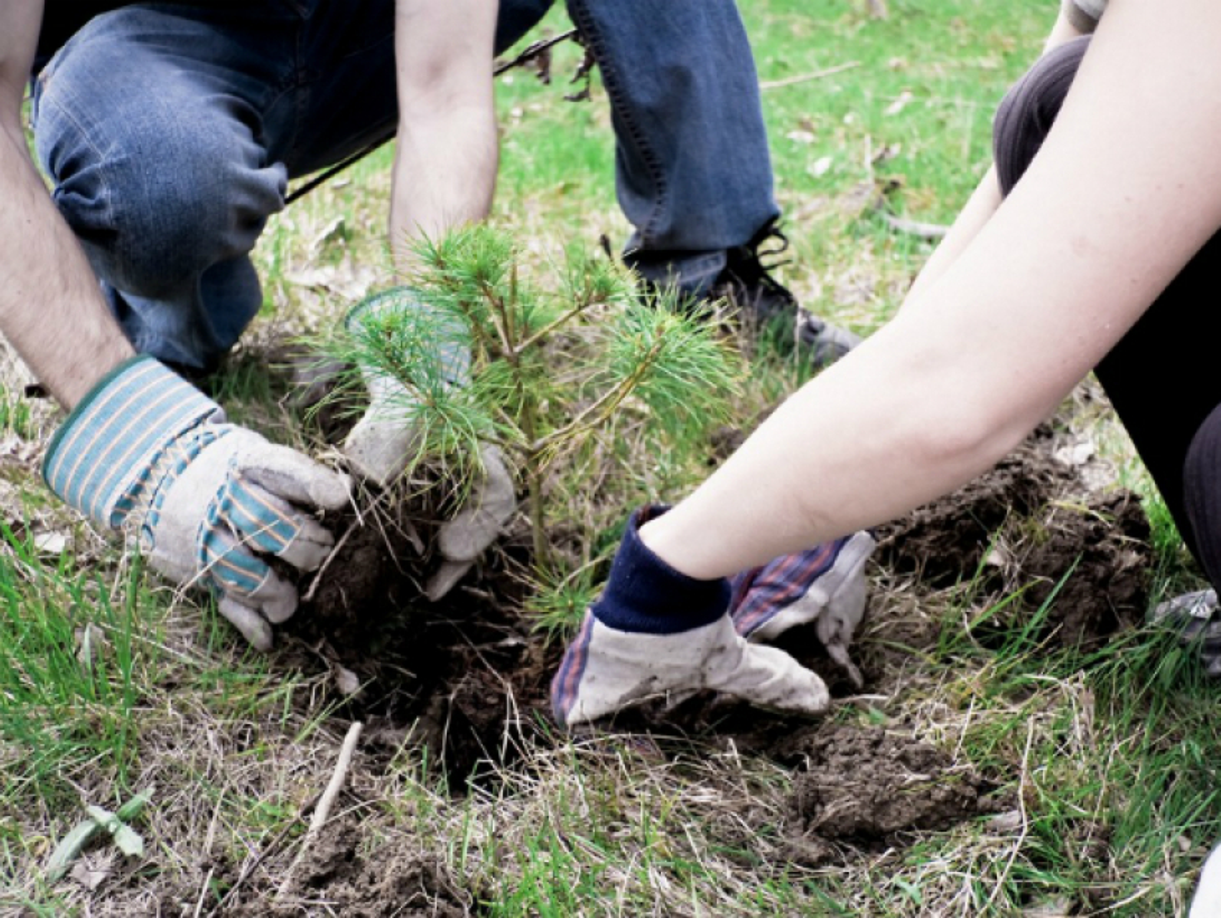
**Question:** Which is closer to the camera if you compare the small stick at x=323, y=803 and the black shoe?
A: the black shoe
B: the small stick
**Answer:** B

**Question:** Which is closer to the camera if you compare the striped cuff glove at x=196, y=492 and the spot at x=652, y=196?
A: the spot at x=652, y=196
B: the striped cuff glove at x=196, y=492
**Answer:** B

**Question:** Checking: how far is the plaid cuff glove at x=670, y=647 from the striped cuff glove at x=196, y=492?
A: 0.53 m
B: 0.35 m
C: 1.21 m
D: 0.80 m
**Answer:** B

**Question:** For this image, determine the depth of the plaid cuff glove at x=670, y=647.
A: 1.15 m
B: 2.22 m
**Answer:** A

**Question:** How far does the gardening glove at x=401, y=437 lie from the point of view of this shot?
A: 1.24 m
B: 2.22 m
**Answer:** A

